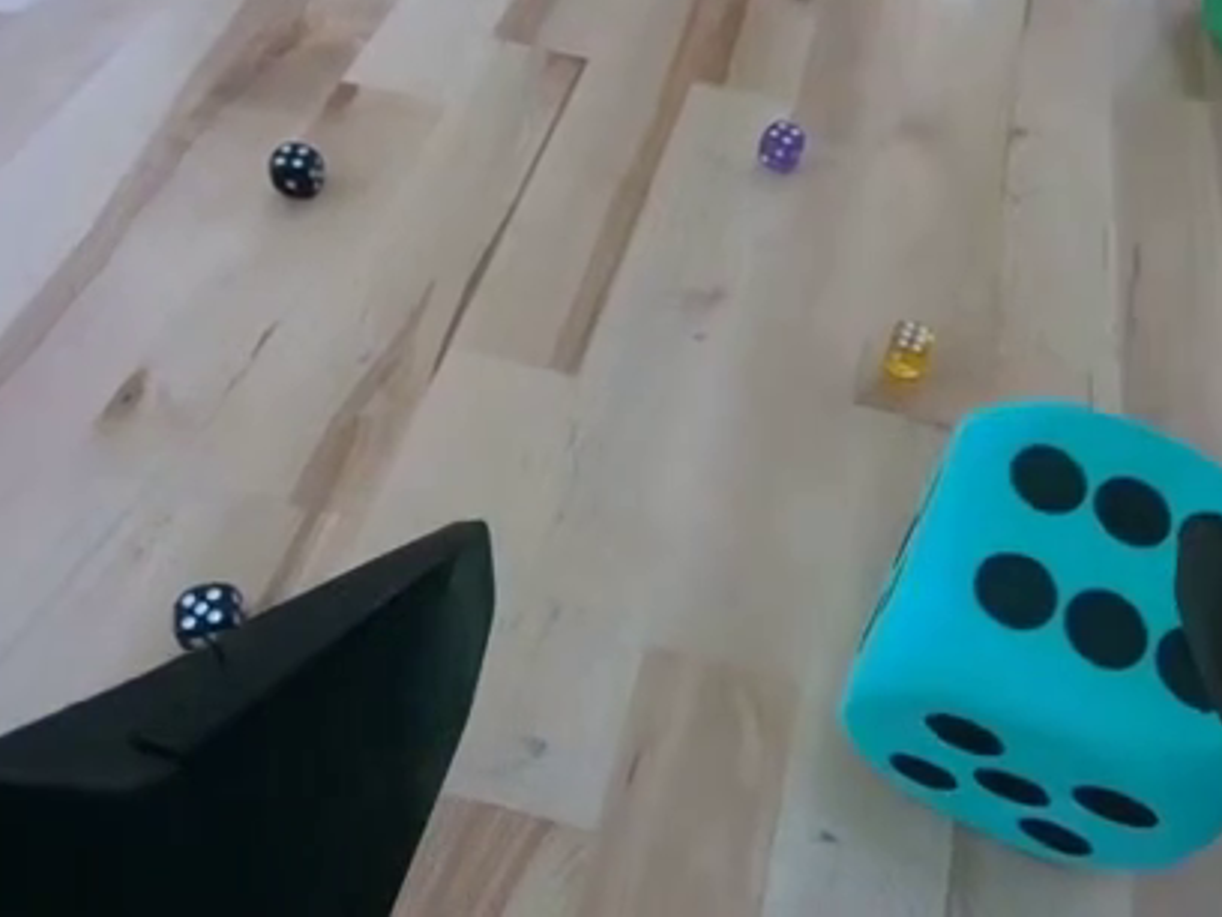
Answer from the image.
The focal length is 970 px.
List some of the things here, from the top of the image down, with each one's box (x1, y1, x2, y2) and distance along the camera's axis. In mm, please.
1. small purple die: [758, 120, 806, 174]; 368 mm
2. small black die: [270, 141, 326, 201]; 334 mm

